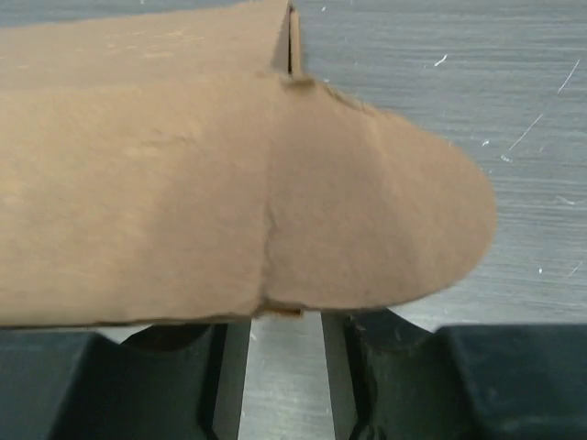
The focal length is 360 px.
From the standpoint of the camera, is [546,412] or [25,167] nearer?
[546,412]

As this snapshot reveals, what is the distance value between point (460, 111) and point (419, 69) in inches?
1.82

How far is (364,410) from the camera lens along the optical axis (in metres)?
0.065

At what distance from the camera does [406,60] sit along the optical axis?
282mm

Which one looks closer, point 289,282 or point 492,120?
point 289,282

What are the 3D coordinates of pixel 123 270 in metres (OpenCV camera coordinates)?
(-0.028, 0.008, 0.061)

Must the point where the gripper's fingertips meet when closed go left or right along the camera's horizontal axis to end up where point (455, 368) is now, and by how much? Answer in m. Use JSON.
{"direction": "right", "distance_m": 0.018}

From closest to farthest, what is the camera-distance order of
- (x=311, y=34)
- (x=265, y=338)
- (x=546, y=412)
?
(x=546, y=412) → (x=265, y=338) → (x=311, y=34)

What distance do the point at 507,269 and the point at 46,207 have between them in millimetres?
268

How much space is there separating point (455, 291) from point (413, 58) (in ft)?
0.596

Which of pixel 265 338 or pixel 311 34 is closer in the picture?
pixel 265 338

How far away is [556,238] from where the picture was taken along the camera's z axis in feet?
0.810

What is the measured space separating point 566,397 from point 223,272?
0.152 ft

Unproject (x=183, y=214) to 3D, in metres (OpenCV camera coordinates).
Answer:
(-0.019, -0.002, 0.064)

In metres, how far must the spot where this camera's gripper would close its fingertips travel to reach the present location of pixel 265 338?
0.120

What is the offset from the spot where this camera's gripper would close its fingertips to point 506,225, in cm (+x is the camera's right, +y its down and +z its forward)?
(15.6, -1.7, 10.2)

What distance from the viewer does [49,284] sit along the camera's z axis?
0.201 feet

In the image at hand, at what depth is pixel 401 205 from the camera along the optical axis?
0.071m

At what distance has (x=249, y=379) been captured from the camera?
246 millimetres

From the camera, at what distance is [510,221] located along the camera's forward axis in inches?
9.91

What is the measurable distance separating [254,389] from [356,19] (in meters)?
0.295

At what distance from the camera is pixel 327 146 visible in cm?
7.0

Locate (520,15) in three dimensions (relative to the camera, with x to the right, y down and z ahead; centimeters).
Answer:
(18.3, -16.5, 28.1)

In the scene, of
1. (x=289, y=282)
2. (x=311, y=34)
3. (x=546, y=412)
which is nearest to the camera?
(x=546, y=412)

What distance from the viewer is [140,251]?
6.2cm

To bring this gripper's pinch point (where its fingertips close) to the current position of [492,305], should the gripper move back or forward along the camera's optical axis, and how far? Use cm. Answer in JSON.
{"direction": "forward", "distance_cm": 9.3}
